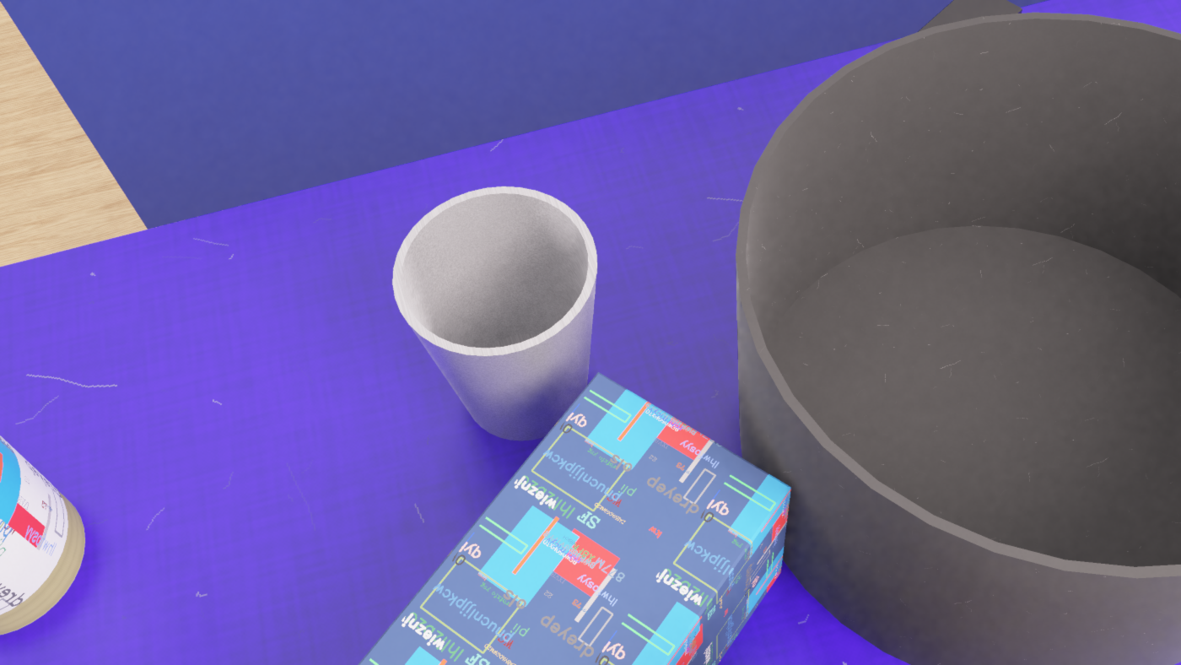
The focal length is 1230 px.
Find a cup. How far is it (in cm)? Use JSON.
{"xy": [503, 298], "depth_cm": 47.9}
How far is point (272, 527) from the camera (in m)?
0.465
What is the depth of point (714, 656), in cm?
41.0
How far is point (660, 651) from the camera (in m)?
0.353
